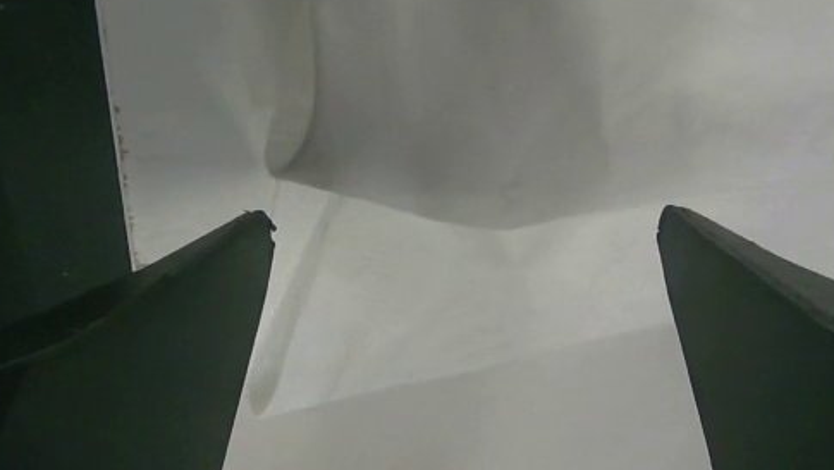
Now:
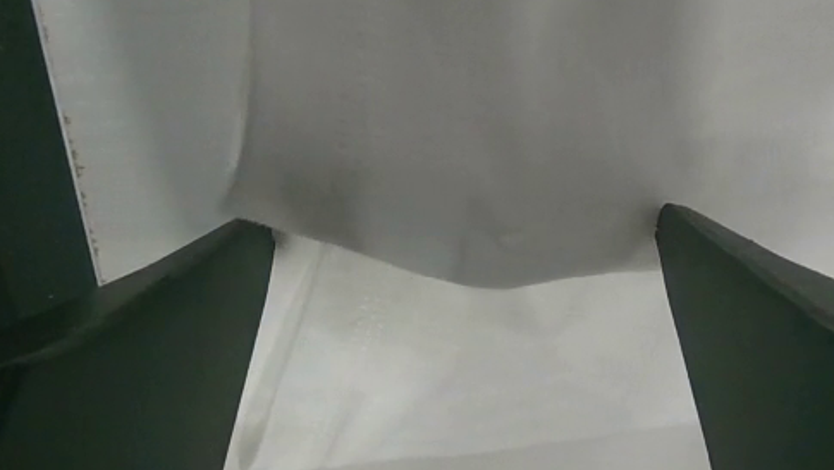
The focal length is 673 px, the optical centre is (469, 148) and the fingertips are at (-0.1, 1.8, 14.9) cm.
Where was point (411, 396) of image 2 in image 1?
[405, 331]
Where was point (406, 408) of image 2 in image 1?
[400, 342]
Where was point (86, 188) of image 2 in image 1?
[129, 170]
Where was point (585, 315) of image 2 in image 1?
[546, 248]
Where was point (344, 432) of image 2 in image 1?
[347, 368]
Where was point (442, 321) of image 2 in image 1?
[434, 262]
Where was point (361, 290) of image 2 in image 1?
[367, 240]
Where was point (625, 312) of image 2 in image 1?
[579, 242]
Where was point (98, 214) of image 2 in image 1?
[138, 193]
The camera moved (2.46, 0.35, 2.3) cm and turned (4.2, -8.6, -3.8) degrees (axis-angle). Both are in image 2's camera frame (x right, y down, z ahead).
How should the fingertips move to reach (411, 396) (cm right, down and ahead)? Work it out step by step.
Match in image 1: (405, 331)
Lens distortion: small
With the camera's turn undone = (405, 331) rotated by (-4.2, 8.6, 3.8) degrees = (492, 383)
Disparity in x = 492 - 411 = 81 px
Pixels from centre = 492 - 469 = 23 px
Depth = (focal length × move right - pixels from centre × move ahead) / disparity = (673 × 2.46 - 23 × 2.3) / 81 = (1655.58 - 52.9) / 81 = 1602.68 / 81 = 19.8 cm
Right of the camera = (x - centre x) × depth / focal length = (411 - 469) × 19.8 / 673 = -1.7 cm
Down from the camera = (y - centre y) × depth / focal length = (396 - 148) × 19.8 / 673 = 7.3 cm
Offset = (right, down, depth) - fingertips = (-1.7, 7.3, 19.8) - (-0.1, 1.8, 14.9) = (-1.6, 5.5, 4.9) cm
Between the fingers? no
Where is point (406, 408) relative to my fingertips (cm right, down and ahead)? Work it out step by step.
Match in image 1: (400, 342)
Lens distortion: small
With the camera's turn undone = (400, 342) rotated by (-4.2, 8.6, 3.8) degrees = (486, 394)
Disparity in x = 486 - 406 = 80 px
Pixels from centre = 486 - 469 = 17 px
Depth = (focal length × move right - pixels from centre × move ahead) / disparity = (673 × 2.46 - 17 × 2.3) / 80 = (1655.58 - 39.1) / 80 = 1616.48 / 80 = 20.2 cm
Right of the camera = (x - centre x) × depth / focal length = (406 - 469) × 20.2 / 673 = -1.9 cm
Down from the camera = (y - centre y) × depth / focal length = (408 - 148) × 20.2 / 673 = 7.8 cm
Offset = (right, down, depth) - fingertips = (-1.9, 7.8, 20.2) - (-0.1, 1.8, 14.9) = (-1.8, 6.0, 5.3) cm
Between the fingers? no
